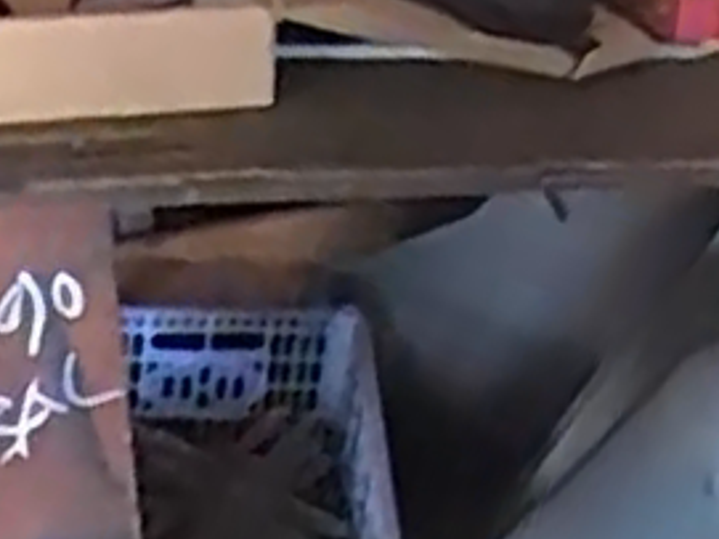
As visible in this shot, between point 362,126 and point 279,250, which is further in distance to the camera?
point 279,250

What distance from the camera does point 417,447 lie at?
187.0cm

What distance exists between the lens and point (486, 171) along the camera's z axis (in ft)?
3.373

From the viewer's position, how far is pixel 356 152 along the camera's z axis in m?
1.028

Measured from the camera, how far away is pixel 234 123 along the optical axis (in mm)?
1087

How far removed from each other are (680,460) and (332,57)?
0.390 meters

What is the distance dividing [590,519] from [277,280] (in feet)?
2.538

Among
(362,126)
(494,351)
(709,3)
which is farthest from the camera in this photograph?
(494,351)

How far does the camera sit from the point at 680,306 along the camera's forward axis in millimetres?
1676

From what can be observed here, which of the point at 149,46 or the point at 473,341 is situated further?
the point at 473,341

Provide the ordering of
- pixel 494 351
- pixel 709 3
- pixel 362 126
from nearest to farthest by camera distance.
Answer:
pixel 362 126 → pixel 709 3 → pixel 494 351

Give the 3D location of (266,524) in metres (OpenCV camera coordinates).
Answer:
(-0.088, 0.243, 1.611)

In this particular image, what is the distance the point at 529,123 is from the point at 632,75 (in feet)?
0.252

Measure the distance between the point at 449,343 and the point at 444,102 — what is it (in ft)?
2.532

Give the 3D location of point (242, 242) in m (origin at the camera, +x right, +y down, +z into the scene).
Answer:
(-0.136, -0.031, 1.968)

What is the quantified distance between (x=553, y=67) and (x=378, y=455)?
0.635 metres

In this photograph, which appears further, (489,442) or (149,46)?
(489,442)

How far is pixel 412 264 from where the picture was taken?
185.7 cm

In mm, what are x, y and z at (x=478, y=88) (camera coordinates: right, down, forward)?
(79, -119, 1095)

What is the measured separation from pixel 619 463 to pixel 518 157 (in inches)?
12.57

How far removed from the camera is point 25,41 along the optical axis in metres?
1.109

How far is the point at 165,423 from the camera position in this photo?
1716 millimetres

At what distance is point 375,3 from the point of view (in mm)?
1128
